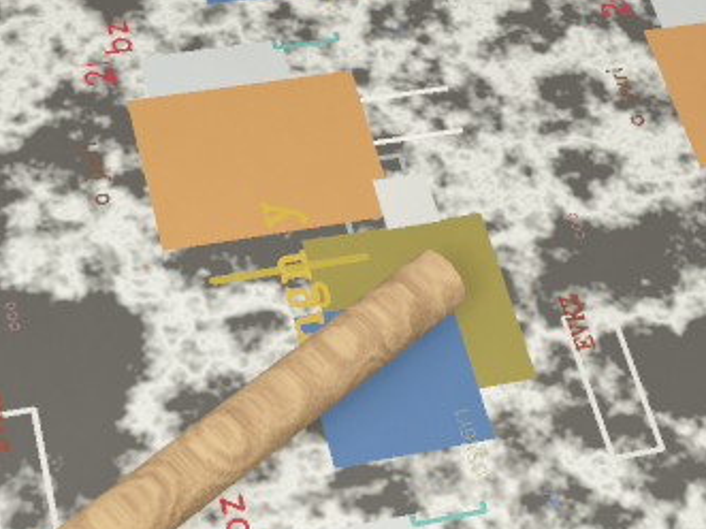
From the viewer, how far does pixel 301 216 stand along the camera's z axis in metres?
0.732

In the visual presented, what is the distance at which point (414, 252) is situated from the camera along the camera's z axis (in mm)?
727

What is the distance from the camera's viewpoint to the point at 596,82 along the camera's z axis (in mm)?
783

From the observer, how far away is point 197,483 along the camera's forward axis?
0.640 meters

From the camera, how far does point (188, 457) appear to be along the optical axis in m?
0.642

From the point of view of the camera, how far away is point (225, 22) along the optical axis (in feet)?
2.568

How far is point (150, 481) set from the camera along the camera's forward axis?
2.085 feet

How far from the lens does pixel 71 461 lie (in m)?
0.665

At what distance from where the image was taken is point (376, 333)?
67.7cm
